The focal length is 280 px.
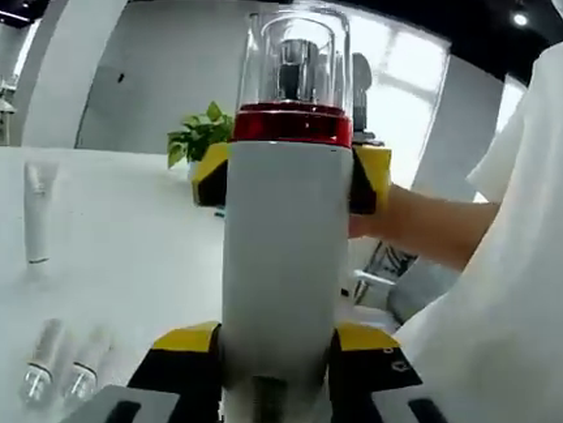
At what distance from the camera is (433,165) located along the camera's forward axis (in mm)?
2195

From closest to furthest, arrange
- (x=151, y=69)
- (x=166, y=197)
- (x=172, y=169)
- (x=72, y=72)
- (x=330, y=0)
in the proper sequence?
(x=166, y=197) → (x=172, y=169) → (x=72, y=72) → (x=330, y=0) → (x=151, y=69)

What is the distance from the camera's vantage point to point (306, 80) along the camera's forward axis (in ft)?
0.27

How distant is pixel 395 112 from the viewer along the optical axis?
2230 mm

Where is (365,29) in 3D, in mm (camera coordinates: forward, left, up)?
(2161, -841, 1748)

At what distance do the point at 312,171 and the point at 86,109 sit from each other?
3.89 m

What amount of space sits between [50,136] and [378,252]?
3.35 m

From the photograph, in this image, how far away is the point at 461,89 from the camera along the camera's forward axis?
204.1 cm

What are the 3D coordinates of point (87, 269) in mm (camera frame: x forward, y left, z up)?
(376, 326, -104)

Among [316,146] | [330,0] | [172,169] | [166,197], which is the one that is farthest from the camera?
[330,0]

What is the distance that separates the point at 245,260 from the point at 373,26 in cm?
288.6

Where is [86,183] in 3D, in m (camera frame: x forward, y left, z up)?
(0.699, 0.606, 0.080)

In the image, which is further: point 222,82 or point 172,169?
point 222,82

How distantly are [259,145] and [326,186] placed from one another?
23 mm

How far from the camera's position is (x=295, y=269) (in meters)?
0.08

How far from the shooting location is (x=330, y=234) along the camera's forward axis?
0.08 m

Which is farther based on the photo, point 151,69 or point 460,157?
point 151,69

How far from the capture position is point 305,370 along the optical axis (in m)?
0.08

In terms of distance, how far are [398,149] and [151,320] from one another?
2.39 m

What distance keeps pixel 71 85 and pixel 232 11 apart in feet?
6.10

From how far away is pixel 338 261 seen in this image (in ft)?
0.27

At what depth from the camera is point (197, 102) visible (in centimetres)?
253.1

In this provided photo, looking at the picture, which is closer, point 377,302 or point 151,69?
point 377,302
